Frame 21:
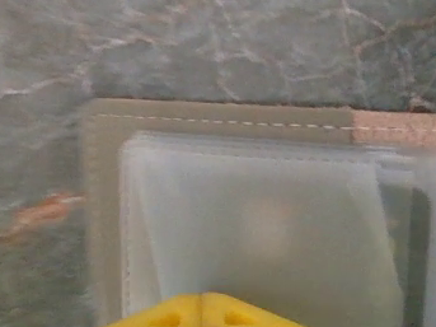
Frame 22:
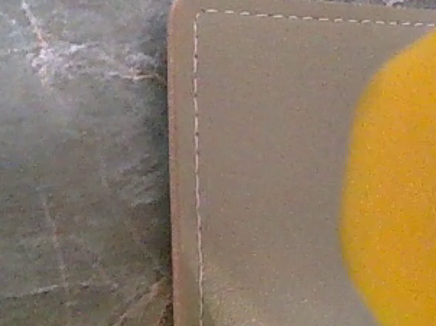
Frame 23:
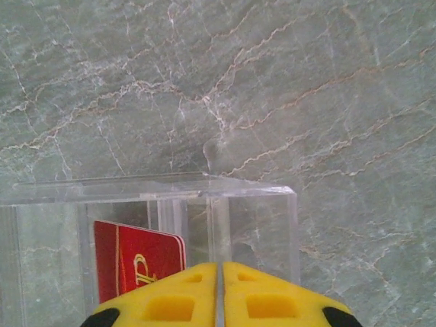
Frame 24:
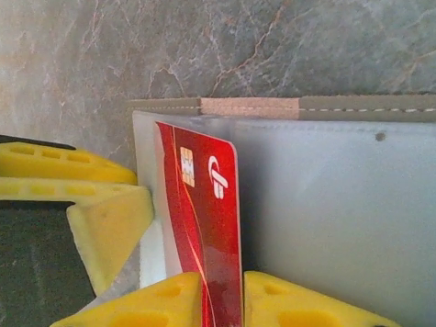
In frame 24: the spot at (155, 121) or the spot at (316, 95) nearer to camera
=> The spot at (316, 95).
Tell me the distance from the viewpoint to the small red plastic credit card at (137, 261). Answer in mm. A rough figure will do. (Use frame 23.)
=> 129 mm or so.
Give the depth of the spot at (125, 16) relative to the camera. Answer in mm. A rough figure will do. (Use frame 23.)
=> About 145 mm from the camera.
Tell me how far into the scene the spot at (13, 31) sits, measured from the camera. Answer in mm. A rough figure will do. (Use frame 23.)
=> 140 mm from the camera.
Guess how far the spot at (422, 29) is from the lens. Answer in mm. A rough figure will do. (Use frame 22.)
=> Depth: 115 mm.
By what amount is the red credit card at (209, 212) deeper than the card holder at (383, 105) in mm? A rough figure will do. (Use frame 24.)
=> Close to 25 mm.
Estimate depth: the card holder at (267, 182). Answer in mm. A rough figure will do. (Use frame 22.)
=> It's 100 mm away.
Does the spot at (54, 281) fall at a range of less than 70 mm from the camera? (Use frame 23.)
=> no
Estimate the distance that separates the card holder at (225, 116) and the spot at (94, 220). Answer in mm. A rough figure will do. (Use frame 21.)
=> ~43 mm
